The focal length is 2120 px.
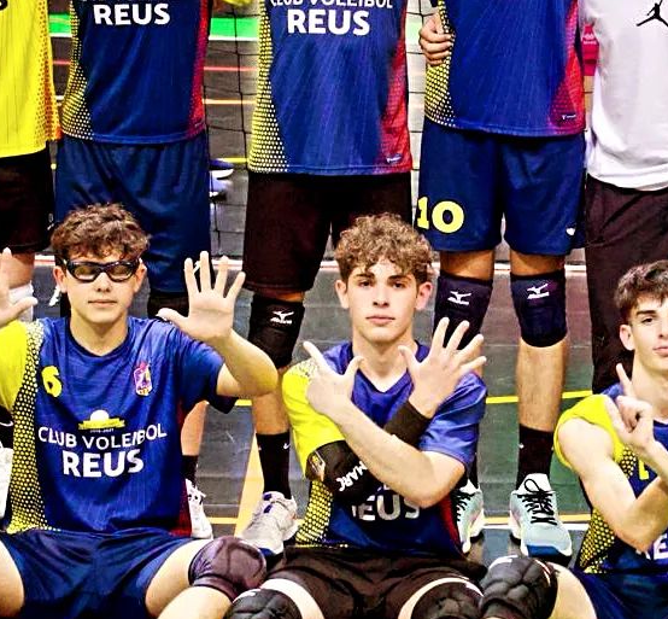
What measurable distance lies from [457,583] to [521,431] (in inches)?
53.7

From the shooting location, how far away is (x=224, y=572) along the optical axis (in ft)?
19.2

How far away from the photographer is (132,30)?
6.90m

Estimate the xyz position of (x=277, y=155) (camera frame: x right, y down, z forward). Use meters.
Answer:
(-0.18, -0.50, 6.85)

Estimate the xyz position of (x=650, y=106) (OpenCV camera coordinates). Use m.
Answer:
(1.00, -0.64, 6.70)

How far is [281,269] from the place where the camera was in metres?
6.91

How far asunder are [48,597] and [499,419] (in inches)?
98.9

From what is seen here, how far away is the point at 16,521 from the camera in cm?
622

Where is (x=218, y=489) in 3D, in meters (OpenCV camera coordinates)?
(-0.40, 0.62, 7.36)

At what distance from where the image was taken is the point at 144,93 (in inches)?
272

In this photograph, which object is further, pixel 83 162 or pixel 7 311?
pixel 83 162

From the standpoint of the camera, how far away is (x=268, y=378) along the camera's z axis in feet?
19.9

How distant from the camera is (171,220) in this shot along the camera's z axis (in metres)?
7.00

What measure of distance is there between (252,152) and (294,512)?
3.85ft

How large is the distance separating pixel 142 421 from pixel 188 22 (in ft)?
4.94

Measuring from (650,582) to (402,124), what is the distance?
1.85m

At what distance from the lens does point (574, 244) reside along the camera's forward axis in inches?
282

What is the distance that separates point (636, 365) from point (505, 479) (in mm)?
1743

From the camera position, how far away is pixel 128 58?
6902 mm

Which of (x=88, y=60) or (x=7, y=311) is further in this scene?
(x=88, y=60)
